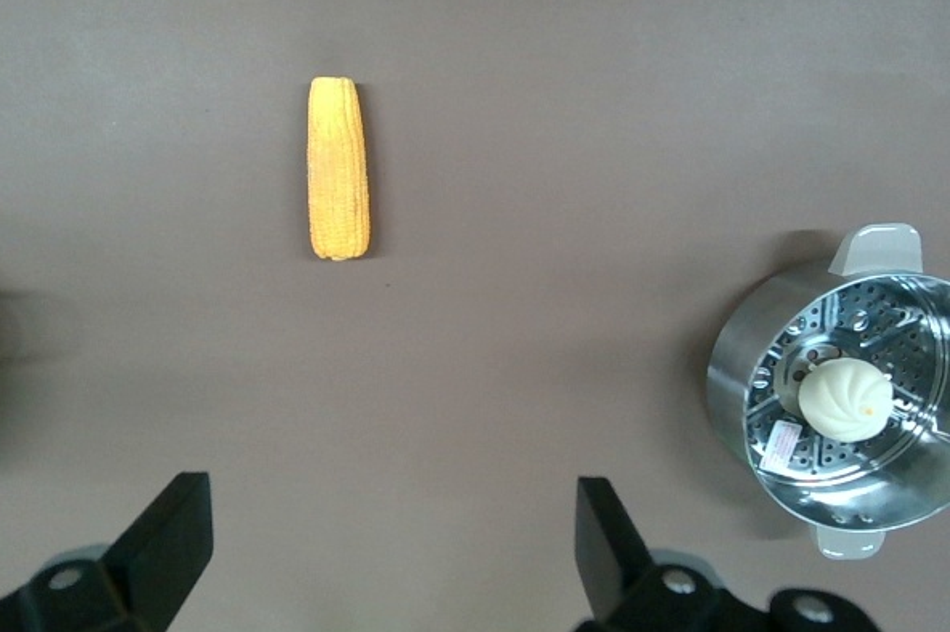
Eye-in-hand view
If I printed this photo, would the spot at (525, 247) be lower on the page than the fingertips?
no

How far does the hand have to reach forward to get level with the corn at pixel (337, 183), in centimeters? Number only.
36.6

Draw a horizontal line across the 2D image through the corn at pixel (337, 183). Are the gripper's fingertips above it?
no

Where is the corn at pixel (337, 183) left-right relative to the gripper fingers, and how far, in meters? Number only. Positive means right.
-0.071

